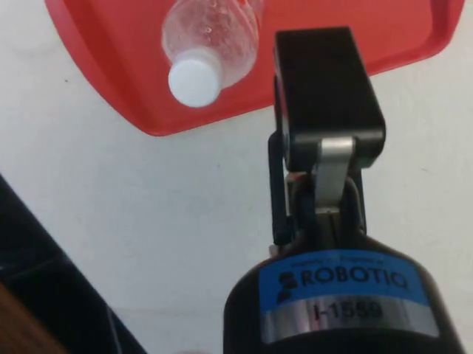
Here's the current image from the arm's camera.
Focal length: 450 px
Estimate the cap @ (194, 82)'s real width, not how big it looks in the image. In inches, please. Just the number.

1.2

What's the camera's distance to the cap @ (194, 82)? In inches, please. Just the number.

10.2

